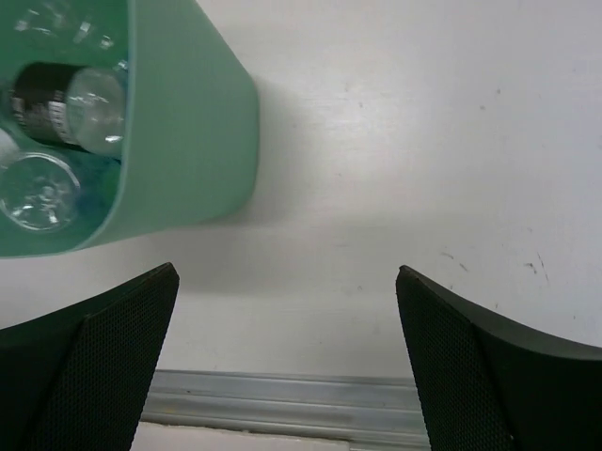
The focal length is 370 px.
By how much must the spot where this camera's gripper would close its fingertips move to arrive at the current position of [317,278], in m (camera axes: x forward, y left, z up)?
(0.283, -0.025, -0.039)

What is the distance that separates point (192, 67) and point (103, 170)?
135mm

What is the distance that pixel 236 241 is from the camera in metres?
0.446

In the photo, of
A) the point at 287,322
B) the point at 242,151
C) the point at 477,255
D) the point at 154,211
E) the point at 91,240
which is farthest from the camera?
the point at 287,322

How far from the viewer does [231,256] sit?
1.471 ft

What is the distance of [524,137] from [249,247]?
0.324 m

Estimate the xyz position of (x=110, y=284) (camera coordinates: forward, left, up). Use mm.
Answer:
(483, 252, -70)

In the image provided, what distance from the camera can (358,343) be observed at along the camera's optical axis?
0.430 meters

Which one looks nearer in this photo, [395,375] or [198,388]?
[395,375]

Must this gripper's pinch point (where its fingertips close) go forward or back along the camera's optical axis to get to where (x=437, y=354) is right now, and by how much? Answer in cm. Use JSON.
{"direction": "back", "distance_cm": 4.4}

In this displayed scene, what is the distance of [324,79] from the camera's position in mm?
412

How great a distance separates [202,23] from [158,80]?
0.090 metres

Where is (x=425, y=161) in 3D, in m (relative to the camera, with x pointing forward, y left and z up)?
(0.400, -0.135, 0.076)

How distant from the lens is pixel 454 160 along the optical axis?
395 millimetres

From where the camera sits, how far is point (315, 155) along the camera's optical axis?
42.1cm

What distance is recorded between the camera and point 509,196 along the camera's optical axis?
0.388 meters

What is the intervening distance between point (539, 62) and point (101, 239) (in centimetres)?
43.2

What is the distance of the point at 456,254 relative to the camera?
40.2cm

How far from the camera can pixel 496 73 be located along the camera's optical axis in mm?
381

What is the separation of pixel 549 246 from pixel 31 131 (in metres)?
0.476

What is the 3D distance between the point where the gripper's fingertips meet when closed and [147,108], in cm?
11.6

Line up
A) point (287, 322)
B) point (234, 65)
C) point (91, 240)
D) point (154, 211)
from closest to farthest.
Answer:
1. point (91, 240)
2. point (154, 211)
3. point (234, 65)
4. point (287, 322)

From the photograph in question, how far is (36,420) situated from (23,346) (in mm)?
15

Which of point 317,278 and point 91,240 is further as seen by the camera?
point 317,278

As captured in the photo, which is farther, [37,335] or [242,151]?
[242,151]

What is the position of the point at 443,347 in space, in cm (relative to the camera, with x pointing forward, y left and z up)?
(10.2, -4.0, -3.2)

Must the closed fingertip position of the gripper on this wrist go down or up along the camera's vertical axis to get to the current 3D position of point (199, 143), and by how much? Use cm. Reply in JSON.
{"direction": "up", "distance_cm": 7.9}
